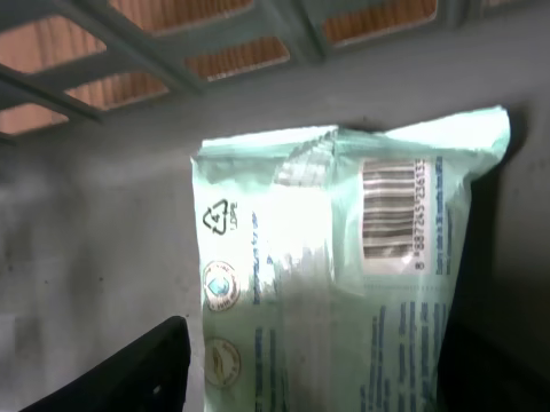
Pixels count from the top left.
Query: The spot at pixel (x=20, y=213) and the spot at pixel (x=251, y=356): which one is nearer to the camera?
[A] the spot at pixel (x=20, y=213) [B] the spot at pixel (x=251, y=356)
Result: B
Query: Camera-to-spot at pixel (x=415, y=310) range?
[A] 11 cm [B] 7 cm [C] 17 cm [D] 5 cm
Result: B
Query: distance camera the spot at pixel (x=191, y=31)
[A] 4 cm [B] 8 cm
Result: B
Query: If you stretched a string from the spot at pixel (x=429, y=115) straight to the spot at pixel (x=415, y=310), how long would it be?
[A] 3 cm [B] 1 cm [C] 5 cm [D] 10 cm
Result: C
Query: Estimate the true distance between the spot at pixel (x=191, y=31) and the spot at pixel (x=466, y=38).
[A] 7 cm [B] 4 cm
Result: A
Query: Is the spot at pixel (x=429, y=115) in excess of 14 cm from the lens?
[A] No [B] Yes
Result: A
